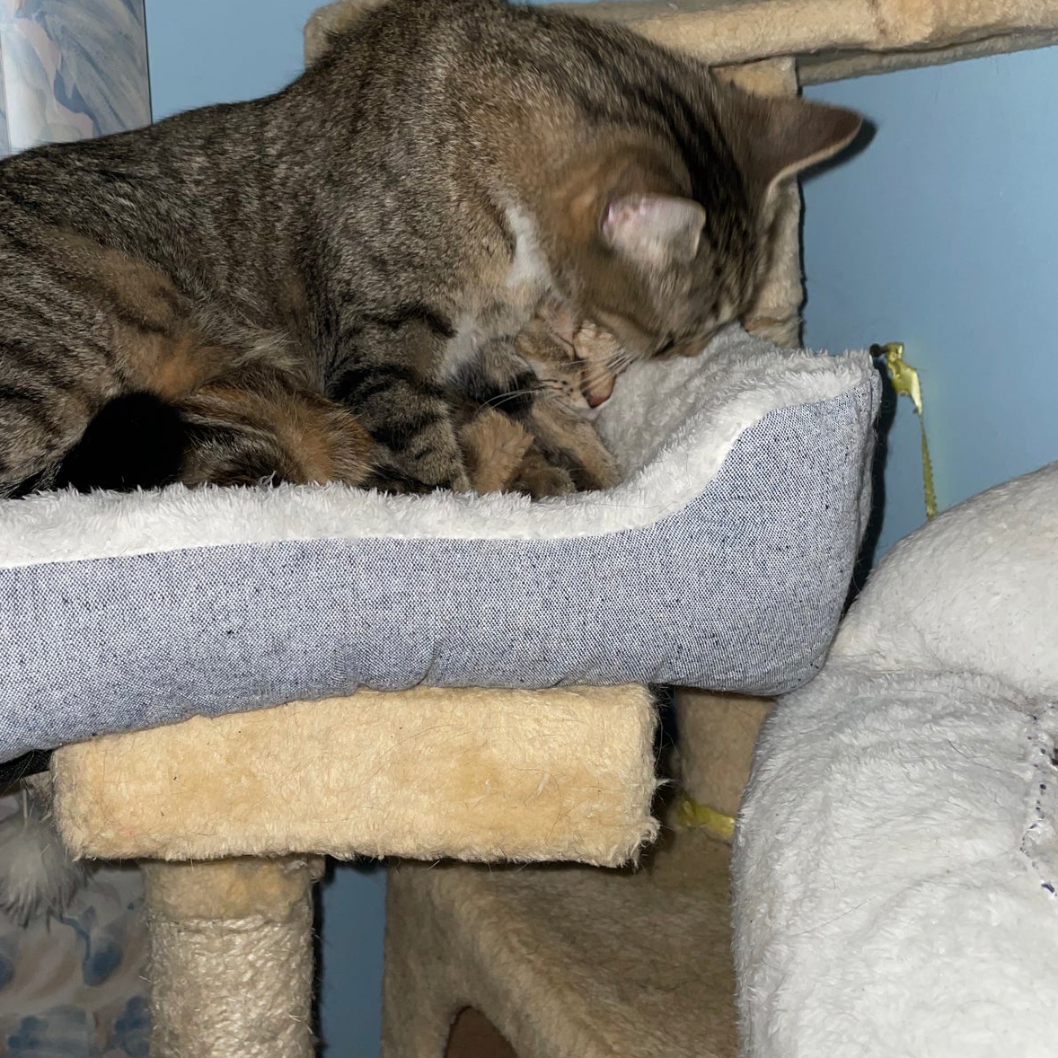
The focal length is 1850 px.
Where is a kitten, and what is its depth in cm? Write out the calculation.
Location: (548, 414)
Edges: (514, 489), (589, 321)
Size in pixels = sqrt((589 - 514)**2 + (489 - 321)**2) = 184 px
Physical size ~ 9.0 cm
Depth = focal length * physical size / size in pixels = 1850 * 9.0 / 184 = 90.5 cm
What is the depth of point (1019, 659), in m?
0.716
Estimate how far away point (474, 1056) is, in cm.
116.5
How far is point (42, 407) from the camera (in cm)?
77.6
